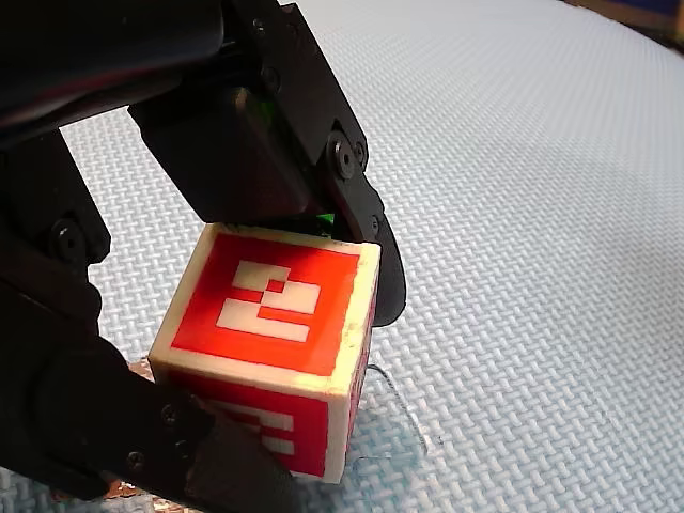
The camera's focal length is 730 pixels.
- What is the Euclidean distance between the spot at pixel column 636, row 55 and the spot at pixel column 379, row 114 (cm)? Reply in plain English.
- The distance separating the spot at pixel column 636, row 55 and the spot at pixel column 379, row 114 is roughly 24.5 cm.
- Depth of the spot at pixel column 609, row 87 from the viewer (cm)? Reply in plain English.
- The z-distance from the camera to the spot at pixel column 609, row 87 is 35.3 cm.
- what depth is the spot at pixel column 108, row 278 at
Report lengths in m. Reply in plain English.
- The depth of the spot at pixel column 108, row 278 is 0.199 m.
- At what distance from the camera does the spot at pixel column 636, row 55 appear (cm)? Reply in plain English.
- The depth of the spot at pixel column 636, row 55 is 40.8 cm.
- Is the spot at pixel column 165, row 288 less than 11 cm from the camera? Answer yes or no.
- no
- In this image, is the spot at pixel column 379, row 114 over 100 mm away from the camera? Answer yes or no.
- yes
